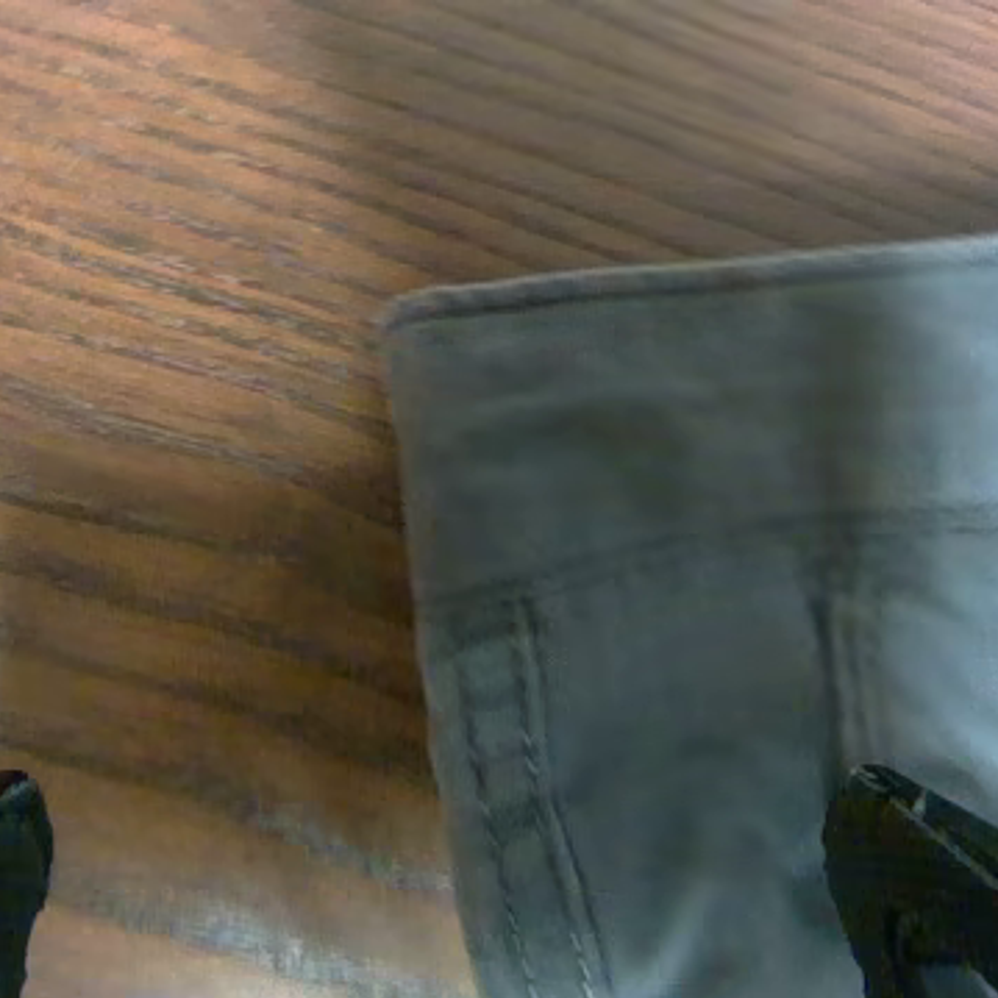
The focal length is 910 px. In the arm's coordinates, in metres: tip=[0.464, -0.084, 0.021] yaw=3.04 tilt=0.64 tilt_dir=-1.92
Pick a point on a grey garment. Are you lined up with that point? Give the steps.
Grey garment: at (865, 504)
Where the gripper would land, going straight down: (396, 780)
Offset right in the image ≈ 0.070 m
Offset up in the image ≈ 0.040 m
Image right, in the arm's axes = (cos(yaw), sin(yaw)) = (cos(3.04), sin(3.04)) = (-0.995, 0.101)
Image up, in the arm's axes = (-sin(yaw), cos(yaw)) = (-0.101, -0.995)
Move = offset right · image right + offset up · image up = 0.070 · (-0.995, 0.101) + 0.040 · (-0.101, -0.995) = (-0.074, -0.033) m
New position = tip + move = (0.464, -0.084) + (-0.074, -0.033) = (0.390, -0.117) m
Length of the move = √((-0.074)² + (-0.033)²) = 0.081 m
Lined up (within 0.02 m)? 0.081 ≥ 0.02, so no
